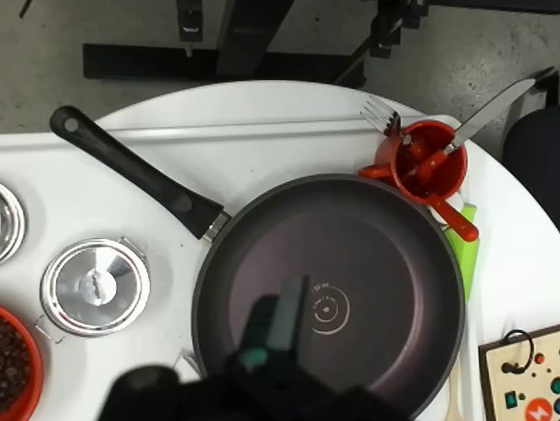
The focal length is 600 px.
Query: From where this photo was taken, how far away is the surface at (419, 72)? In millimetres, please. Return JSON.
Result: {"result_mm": 1514}
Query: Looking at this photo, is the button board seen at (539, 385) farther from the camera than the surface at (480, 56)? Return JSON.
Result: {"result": false}
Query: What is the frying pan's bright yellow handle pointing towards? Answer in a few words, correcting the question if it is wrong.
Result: The handle is black, not yellow; it points to the upper left.
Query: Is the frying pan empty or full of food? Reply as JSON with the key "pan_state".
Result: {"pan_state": "empty"}
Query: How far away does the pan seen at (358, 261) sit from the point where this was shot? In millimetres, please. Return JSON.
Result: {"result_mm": 707}
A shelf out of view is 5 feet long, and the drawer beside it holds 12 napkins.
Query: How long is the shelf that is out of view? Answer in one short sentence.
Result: The shelf is 5 feet long.
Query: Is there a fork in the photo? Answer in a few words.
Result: Yes, there is.
